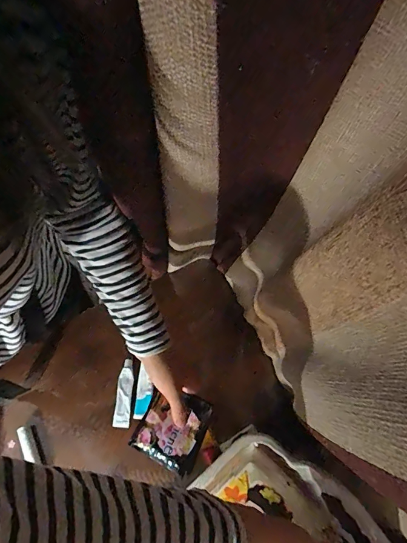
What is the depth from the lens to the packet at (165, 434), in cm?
46.2
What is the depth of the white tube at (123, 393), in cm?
57.6
